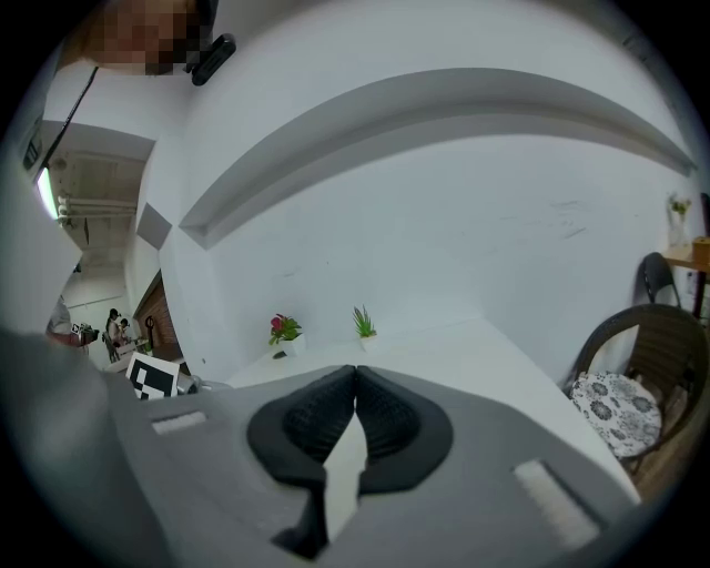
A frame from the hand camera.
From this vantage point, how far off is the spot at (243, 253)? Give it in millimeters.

Approximately 684 millimetres

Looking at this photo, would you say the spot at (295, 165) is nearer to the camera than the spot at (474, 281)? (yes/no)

No

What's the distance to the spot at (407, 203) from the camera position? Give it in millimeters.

Approximately 468 millimetres

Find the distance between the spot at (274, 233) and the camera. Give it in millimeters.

Approximately 616 millimetres

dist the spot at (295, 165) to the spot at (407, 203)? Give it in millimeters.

Approximately 452 millimetres

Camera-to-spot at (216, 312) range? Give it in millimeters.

Approximately 789 millimetres

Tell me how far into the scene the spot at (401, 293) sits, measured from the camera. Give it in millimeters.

Approximately 512 millimetres

